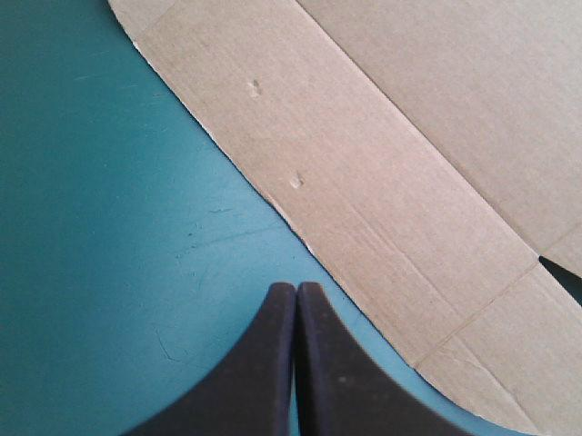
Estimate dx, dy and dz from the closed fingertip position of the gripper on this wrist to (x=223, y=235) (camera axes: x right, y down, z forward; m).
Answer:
(-0.044, -0.007, 0.163)

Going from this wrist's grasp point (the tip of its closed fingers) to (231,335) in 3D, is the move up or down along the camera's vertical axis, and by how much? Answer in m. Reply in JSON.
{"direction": "down", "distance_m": 0.052}

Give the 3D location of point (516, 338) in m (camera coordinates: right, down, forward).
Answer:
(0.138, 0.086, 0.275)

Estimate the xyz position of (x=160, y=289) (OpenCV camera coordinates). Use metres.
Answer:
(-0.079, 0.057, 0.276)

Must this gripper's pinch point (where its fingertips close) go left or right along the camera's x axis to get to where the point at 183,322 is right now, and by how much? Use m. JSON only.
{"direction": "left", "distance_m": 0.066}

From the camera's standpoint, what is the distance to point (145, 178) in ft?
0.953

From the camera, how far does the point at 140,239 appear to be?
0.924ft

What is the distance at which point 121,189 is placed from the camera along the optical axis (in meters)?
0.288

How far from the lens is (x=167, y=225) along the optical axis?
285 millimetres

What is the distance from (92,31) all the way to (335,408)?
0.318 metres

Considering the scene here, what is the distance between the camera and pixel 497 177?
29.5 cm

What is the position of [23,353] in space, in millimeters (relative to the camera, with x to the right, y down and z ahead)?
(-155, 91, 263)

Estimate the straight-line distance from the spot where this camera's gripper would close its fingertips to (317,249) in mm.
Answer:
162

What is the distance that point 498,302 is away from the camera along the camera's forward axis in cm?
27.9

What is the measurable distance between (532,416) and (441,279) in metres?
0.093

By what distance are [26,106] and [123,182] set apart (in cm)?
8.2

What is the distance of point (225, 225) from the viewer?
28.7cm

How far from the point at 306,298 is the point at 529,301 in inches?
9.00

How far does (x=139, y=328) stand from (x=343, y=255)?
13.1 cm

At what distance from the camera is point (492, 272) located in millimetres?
283

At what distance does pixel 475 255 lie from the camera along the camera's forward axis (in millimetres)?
285

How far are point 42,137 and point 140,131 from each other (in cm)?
6.2
